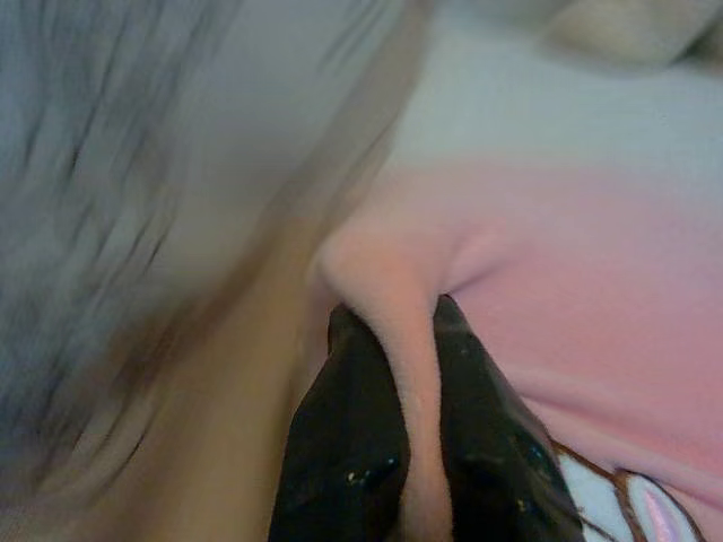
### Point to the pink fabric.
[588, 282]

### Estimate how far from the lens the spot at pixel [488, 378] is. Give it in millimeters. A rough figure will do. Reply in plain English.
The depth of the spot at pixel [488, 378] is 66 mm.

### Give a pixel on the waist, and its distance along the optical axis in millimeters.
I don't see the waist anywhere in the frame.

